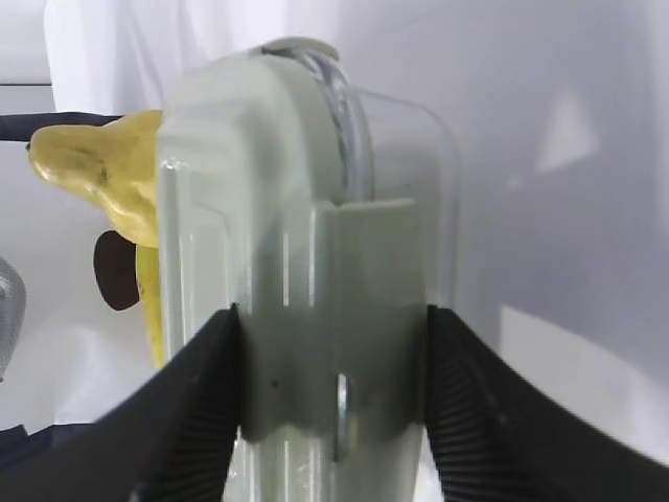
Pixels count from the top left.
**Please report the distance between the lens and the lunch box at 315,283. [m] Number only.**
0.10

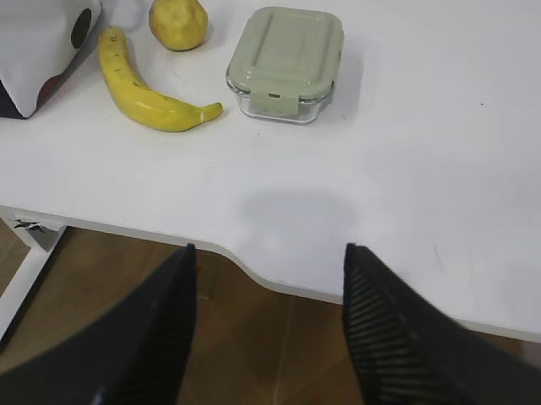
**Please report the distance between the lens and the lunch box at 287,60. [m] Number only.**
0.41

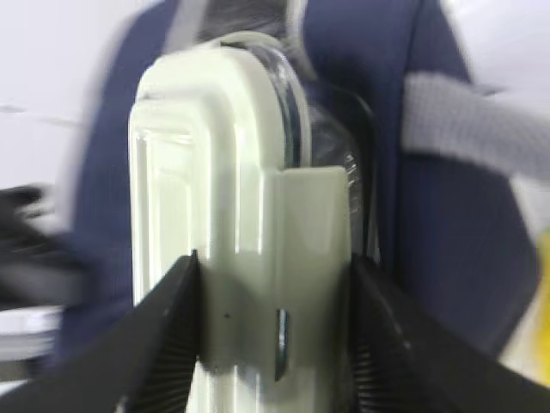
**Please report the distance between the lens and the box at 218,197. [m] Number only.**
0.10

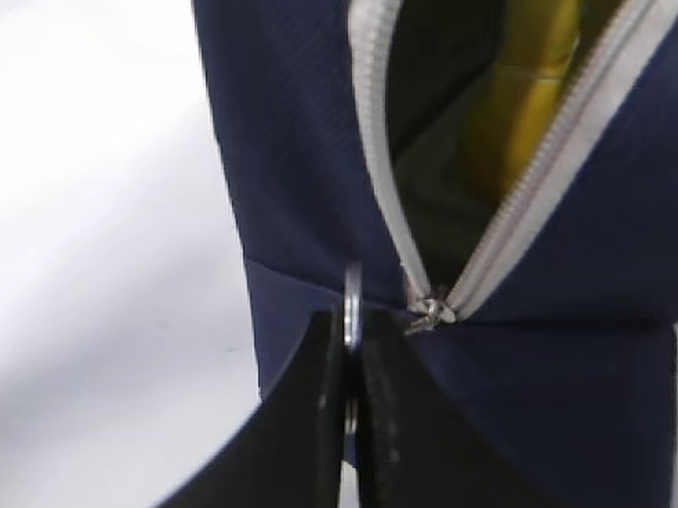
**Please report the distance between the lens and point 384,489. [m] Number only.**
0.07

